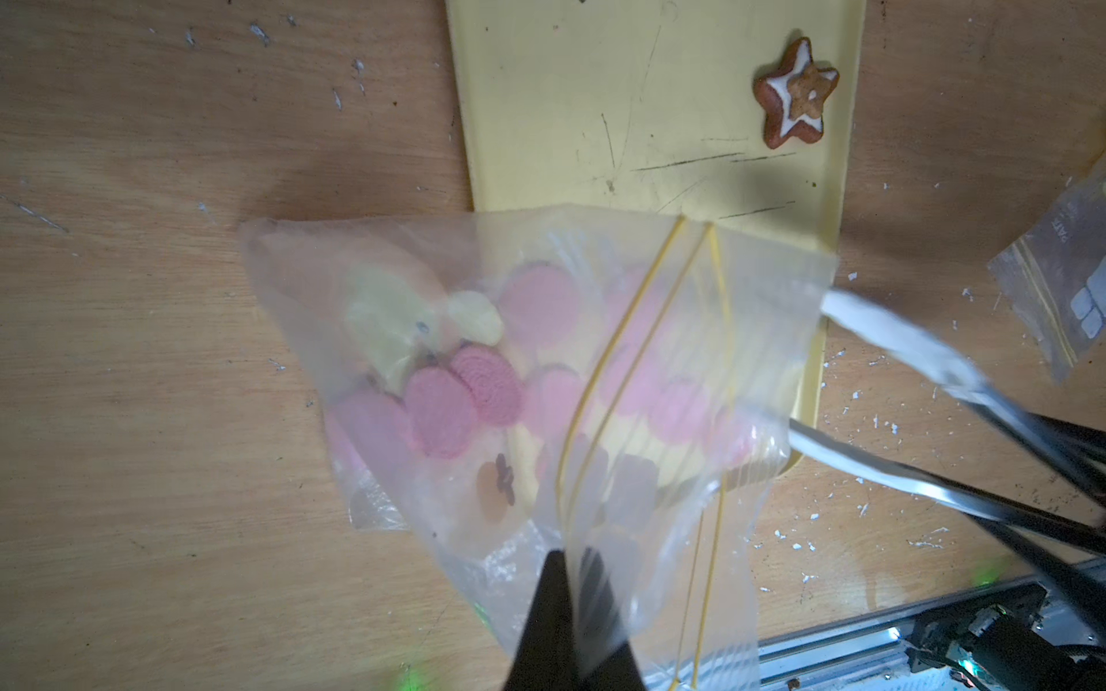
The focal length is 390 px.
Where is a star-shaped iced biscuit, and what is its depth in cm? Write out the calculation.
Position in the image: (792, 92)
Edge pixels: (769, 73), (823, 127)
Size in pixels = √((823 - 769)² + (127 - 73)²) = 76 px
Actual size ≈ 4.7 cm
Depth = focal length · actual size / size in pixels = 390 · 4.7 / 76 = 24.1 cm
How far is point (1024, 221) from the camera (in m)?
0.310
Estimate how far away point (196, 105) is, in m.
0.159
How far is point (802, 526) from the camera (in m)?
0.336
